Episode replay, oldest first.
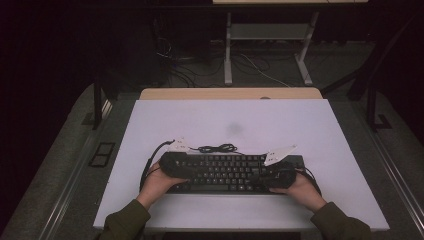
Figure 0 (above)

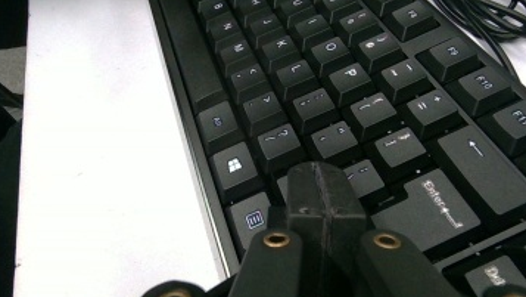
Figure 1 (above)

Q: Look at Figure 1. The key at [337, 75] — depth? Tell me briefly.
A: Somewhere near 0.135 meters.
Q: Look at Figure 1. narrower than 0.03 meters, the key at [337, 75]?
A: Yes
